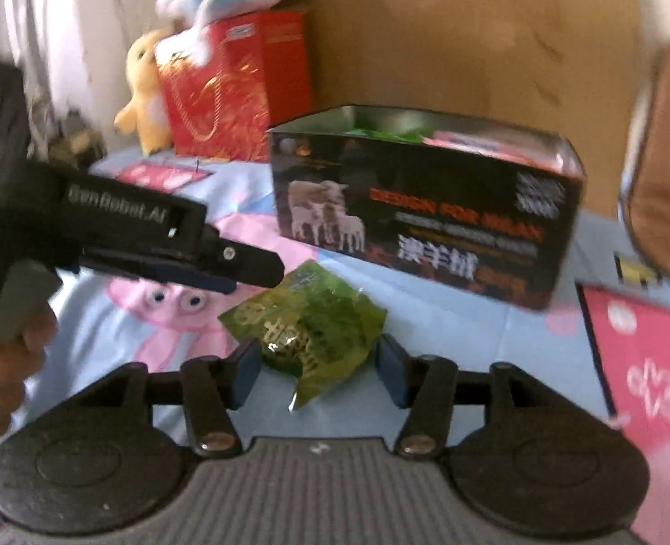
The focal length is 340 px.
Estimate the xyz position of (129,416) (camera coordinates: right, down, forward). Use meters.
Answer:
(-0.042, 0.030, 0.056)

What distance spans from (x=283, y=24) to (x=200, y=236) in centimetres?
35.7

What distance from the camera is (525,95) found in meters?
0.289

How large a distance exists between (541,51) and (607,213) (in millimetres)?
196

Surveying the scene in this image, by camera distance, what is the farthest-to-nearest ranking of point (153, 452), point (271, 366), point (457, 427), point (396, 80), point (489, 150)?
point (396, 80), point (489, 150), point (271, 366), point (457, 427), point (153, 452)

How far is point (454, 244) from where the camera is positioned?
179mm

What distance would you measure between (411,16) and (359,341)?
363mm

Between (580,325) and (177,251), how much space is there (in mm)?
207

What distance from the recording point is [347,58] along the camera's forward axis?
0.373 metres

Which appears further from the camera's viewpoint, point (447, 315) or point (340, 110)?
point (340, 110)

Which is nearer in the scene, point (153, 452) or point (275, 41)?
point (153, 452)

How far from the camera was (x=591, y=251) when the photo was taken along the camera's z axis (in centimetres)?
21.7

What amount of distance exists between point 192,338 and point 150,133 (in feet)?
1.509

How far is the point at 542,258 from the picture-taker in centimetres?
15.4

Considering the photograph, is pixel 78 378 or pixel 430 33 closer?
pixel 78 378

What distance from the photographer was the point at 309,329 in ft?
0.471

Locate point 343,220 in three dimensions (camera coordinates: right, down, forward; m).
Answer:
(0.005, -0.033, 0.212)

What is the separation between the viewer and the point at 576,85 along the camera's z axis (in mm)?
247

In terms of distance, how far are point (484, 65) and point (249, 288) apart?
0.331 meters

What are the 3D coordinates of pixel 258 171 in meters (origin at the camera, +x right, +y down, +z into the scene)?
(-0.087, -0.116, 0.370)

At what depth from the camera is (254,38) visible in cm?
30.3

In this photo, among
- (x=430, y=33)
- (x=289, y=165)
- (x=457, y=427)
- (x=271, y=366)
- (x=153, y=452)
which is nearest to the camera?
(x=153, y=452)

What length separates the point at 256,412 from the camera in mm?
137
